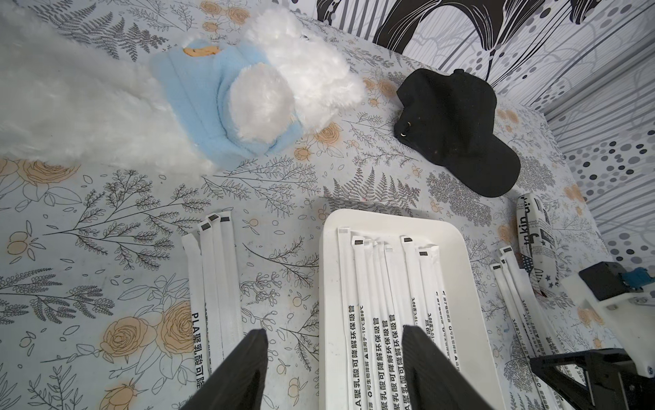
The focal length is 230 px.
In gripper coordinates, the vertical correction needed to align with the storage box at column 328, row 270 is 3 inches down.
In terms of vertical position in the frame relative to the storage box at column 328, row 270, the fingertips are further down.
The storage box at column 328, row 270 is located 6 inches from the end effector's fingertips.
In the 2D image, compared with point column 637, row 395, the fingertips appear higher.
